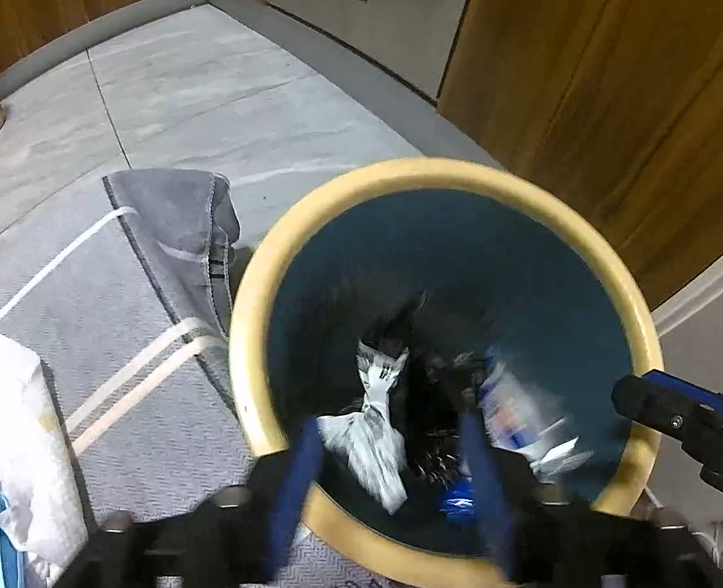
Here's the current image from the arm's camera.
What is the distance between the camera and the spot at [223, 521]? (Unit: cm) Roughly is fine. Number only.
7

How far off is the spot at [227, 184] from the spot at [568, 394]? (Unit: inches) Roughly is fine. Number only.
15

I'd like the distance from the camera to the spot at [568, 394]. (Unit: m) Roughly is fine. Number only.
0.28

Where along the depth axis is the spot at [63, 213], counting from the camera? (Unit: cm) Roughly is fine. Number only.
24

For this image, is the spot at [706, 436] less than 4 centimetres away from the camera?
no

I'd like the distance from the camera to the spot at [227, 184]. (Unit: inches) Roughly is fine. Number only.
16

